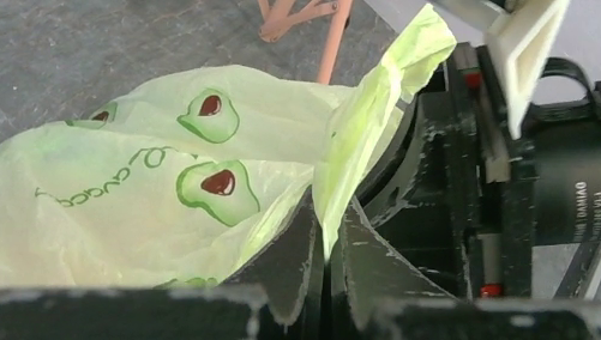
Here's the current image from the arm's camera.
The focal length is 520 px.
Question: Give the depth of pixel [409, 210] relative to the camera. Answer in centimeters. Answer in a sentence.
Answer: Along the camera's viewing axis, pixel [409, 210] is 20.6 centimeters out.

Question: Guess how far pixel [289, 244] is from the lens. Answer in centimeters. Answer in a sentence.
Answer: The z-distance from the camera to pixel [289, 244] is 10.0 centimeters.

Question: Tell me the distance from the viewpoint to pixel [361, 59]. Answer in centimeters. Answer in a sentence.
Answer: From where the picture was taken, pixel [361, 59] is about 69.3 centimeters away.

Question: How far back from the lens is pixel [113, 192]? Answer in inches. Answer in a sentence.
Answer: Pixel [113, 192] has a depth from the camera of 12.7 inches.

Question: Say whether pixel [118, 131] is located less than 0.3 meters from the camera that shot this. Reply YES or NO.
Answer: NO.

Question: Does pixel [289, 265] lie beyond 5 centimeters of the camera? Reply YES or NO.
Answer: YES.

